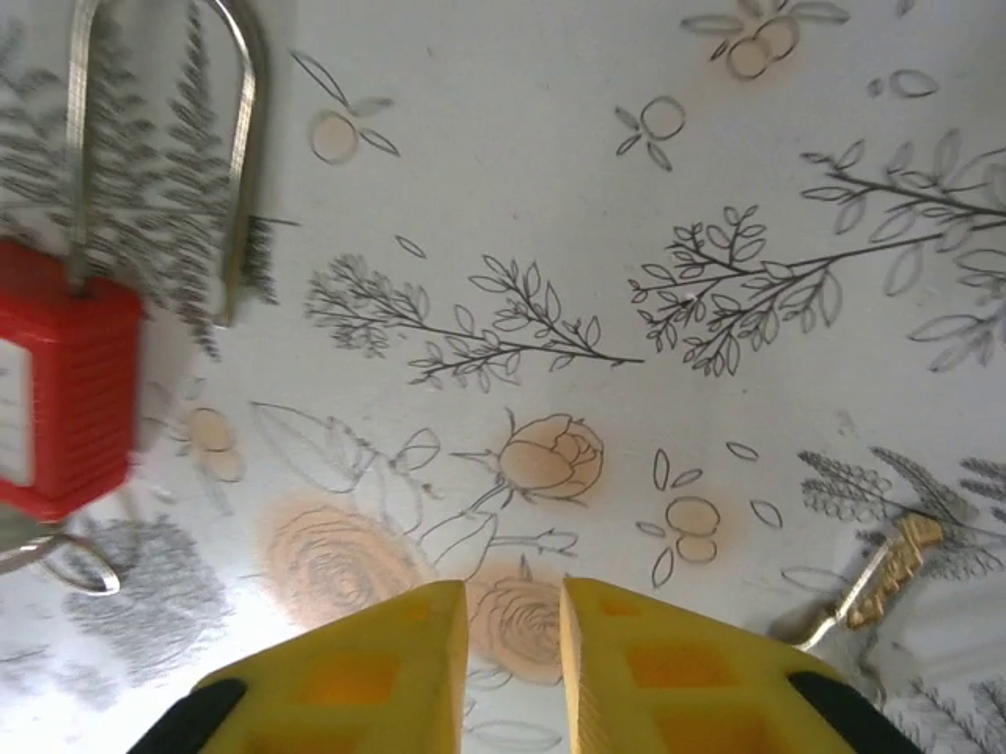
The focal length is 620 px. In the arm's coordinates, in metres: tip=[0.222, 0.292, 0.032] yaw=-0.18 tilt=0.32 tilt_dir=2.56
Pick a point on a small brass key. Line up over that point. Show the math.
Small brass key: at (884, 574)
Spot straight below the gripper: (548, 532)
Error right in the picture ≈ 0.056 m
Error up in the picture ≈ 0.000 m
Picture right, in the arm's axes = (cos(yaw), sin(yaw)) = (cos(-0.18), sin(-0.18)) = (0.984, -0.179)
Picture up, in the arm's axes = (-sin(yaw), cos(yaw)) = (0.179, 0.984)
Move = error right × picture right + error up × picture up = 0.056 × (0.984, -0.179) + 0.000 × (0.179, 0.984) = (0.055, -0.010) m
Goal = tip + move = (0.222, 0.292) + (0.055, -0.010) = (0.277, 0.282) m
Length of the move = √(0.055² + (-0.010)²) = 0.056 m
Lined up to begin with (within 0.02 m)? 0.056 ≥ 0.02, so no
